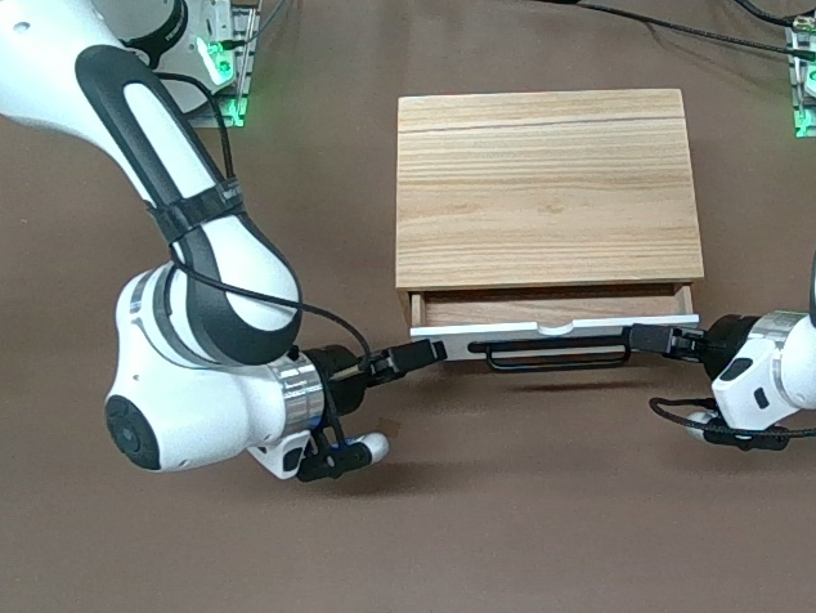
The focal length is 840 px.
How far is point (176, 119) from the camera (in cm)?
64.2
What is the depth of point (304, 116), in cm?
127.2
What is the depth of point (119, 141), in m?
0.617
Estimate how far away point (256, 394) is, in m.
0.754
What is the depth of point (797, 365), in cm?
73.7
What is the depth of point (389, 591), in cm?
104.4
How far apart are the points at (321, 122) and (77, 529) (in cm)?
67.4
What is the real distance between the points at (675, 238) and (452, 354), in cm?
34.0
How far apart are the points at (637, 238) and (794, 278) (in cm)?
33.9
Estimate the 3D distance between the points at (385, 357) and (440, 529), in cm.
29.8
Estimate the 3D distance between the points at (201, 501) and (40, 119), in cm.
56.4
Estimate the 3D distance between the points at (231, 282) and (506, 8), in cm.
88.9
